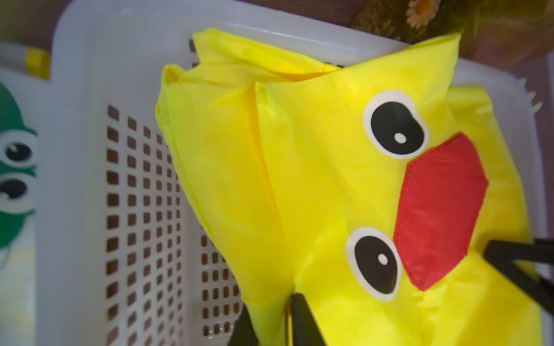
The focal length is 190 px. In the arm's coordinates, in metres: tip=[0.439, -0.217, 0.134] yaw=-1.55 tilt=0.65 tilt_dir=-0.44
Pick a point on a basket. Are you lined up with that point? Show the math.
Basket: at (135, 280)
Where the gripper would land if lowered straight down: (277, 297)
Offset right in the image ≈ -0.072 m
Offset up in the image ≈ 0.002 m
Image right, in the arm's axes = (cos(yaw), sin(yaw)) = (cos(-1.55), sin(-1.55)) = (0.021, -1.000)
Image up, in the arm's axes = (-sin(yaw), cos(yaw)) = (1.000, 0.021)
Move = offset right × image right + offset up × image up = -0.072 × (0.021, -1.000) + 0.002 × (1.000, 0.021) = (0.000, 0.072) m
New position = tip + move = (0.439, -0.217) + (0.000, 0.072) = (0.439, -0.145) m
Distance to move = √(0.000² + 0.072²) = 0.072 m
Lined up (within 0.02 m)? 0.072 ≥ 0.02, so no
